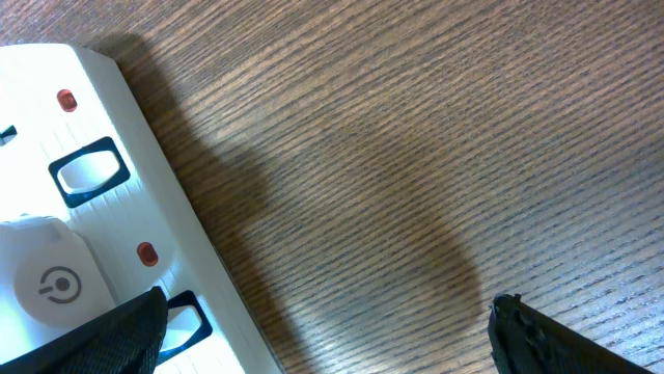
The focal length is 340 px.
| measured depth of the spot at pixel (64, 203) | 103 millimetres |
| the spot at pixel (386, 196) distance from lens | 109 millimetres |
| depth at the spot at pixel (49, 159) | 103 millimetres |
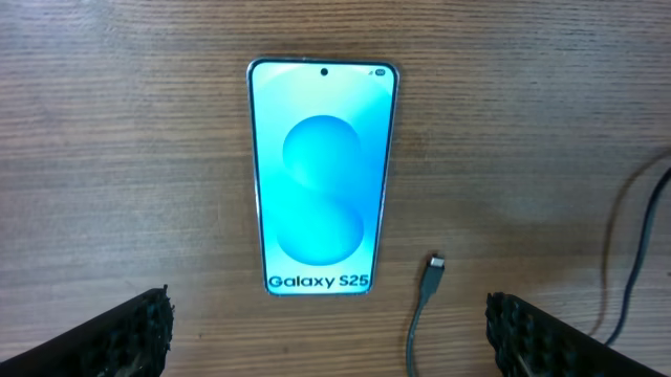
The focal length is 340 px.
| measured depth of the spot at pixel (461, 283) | 241 millimetres |
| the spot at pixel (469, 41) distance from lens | 164 millimetres |
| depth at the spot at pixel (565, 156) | 199 millimetres |
